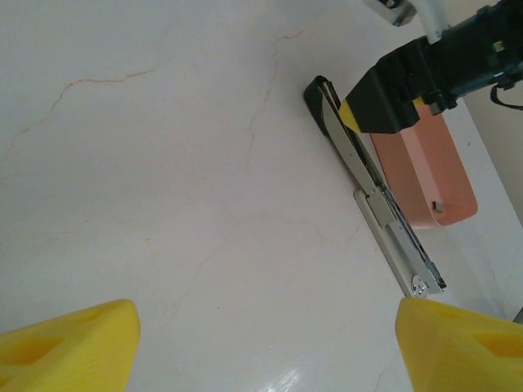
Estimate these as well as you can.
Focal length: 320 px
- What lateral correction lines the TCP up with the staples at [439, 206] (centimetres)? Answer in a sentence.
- Seen from the wrist camera, the staples at [439, 206] is offset from the fingertips by 25.3 cm to the right.
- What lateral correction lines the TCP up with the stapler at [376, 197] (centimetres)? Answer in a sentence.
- Seen from the wrist camera, the stapler at [376, 197] is offset from the fingertips by 12.2 cm to the right.
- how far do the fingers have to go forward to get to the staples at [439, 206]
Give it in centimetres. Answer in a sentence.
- Moving straight along its axis, the tool tip reaches the level of the staples at [439, 206] after 34.3 cm.
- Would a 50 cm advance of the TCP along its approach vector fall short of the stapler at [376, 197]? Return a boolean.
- false
